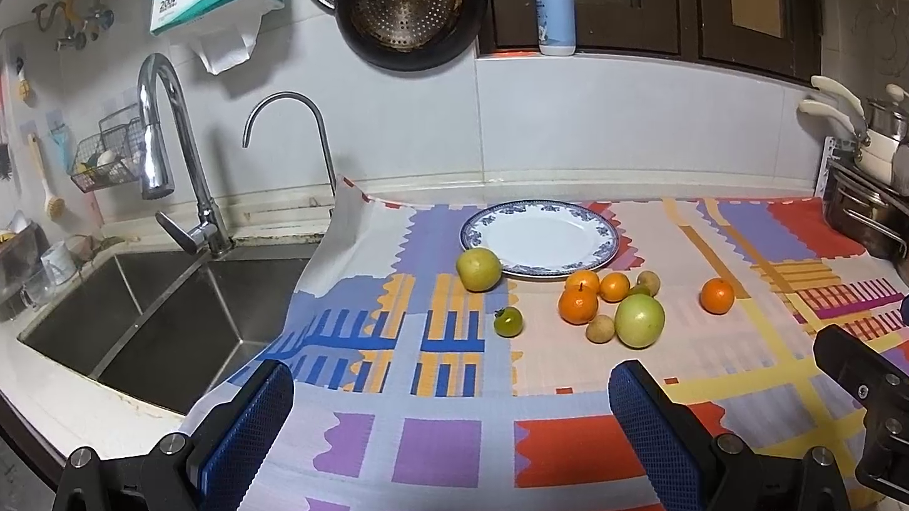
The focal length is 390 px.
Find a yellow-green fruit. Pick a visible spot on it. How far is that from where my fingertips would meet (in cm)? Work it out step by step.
Where the fingertips would meet: pixel (450, 353), depth ~ 13.1 cm
Yellow-green fruit: pixel (478, 267), depth ~ 41.4 cm
Ahead = object depth - fingertip depth = 41.4 - 13.1 = 28.3 cm
Right of the fingertips ~ 3.0 cm
Down from the fingertips ~ -2.0 cm
Straight-line distance = sqrt(ahead**2 + right**2 + down**2) = sqrt(28.3**2 + 3.0**2 + (-2.0)**2) = 28.5 cm
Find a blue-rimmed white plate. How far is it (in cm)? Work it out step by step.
Position in the image: (537, 239)
Opposite edges: (460, 238), (618, 238)
Span in the image = 618 - 460 = 158 px
True span ~ 21.7 cm
Depth = focal length * true span / span in the image = 390 * 21.7 / 158 = 53.6 cm
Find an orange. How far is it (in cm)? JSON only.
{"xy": [578, 304], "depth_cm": 35.6}
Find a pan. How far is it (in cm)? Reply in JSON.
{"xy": [415, 22], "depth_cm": 46.6}
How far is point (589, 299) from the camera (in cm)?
35.7
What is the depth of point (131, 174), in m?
0.657
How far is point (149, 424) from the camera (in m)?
0.271
